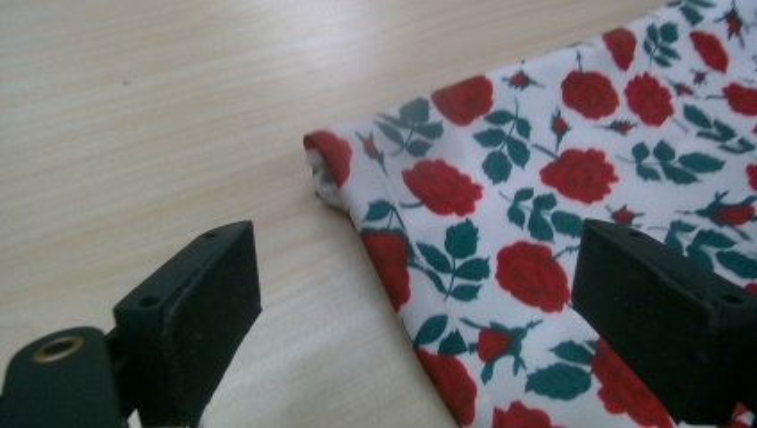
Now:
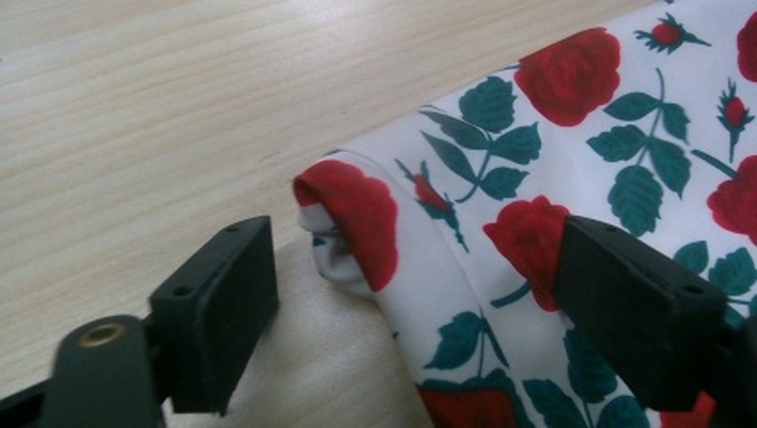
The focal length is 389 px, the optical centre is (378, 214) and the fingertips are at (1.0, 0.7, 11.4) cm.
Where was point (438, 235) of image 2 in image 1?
[374, 166]
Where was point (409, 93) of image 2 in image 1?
[374, 108]
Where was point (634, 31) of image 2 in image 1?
[501, 77]
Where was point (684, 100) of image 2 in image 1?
[529, 116]
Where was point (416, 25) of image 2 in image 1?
[382, 70]
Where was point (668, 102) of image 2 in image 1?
[520, 117]
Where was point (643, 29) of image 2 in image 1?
[506, 76]
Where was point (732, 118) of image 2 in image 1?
[558, 128]
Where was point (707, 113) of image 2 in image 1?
[543, 124]
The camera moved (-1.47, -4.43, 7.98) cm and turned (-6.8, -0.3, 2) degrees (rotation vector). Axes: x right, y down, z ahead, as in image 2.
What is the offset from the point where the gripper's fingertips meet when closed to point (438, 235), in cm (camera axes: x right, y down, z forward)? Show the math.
Match in image 1: (374, 166)
Lens distortion: small
Without the rotation = (374, 166) rotated by (6.8, 0.3, -2) degrees = (373, 118)
Shift in y = 118 - 235 = -117 px
Pixels from centre = 118 - 214 = -96 px
Depth = (focal length · move down - pixels from centre · move ahead) / shift = (389 · (-4.43) - (-96) · 7.98) / (-117) = (-1723.27 - (-766.08)) / (-117) = -957.19 / (-117) = 8.2 cm
Right of the camera = (x - centre x) · depth / focal length = (438 - 378) · 8.2 / 389 = 1.3 cm
Down from the camera = (y - centre y) · depth / focal length = (235 - 214) · 8.2 / 389 = 0.4 cm
From the fingertips = (right, down, depth) - fingertips = (1.3, 0.4, 8.2) - (1.0, 0.7, 11.4) = (0.3, -0.3, -3.2) cm
Between the fingers? maybe
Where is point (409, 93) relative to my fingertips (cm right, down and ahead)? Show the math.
Match in image 1: (374, 108)
Lens distortion: small
Without the rotation = (374, 108) rotated by (6.8, 0.3, -2) degrees = (371, 57)
Shift in x = 371 - 409 = -38 px
Pixels from centre = 371 - 378 = -7 px
Depth = (focal length · move right - pixels from centre · move ahead) / shift = (389 · (-1.47) - (-7) · 7.98) / (-38) = (-571.83 - (-55.86)) / (-38) = -515.97 / (-38) = 13.6 cm
Right of the camera = (x - centre x) · depth / focal length = (409 - 378) · 13.6 / 389 = 1.1 cm
Down from the camera = (y - centre y) · depth / focal length = (93 - 214) · 13.6 / 389 = -4.2 cm
From the fingertips = (right, down, depth) - fingertips = (1.1, -4.2, 13.6) - (1.0, 0.7, 11.4) = (0.1, -4.9, 2.2) cm
Between the fingers? no
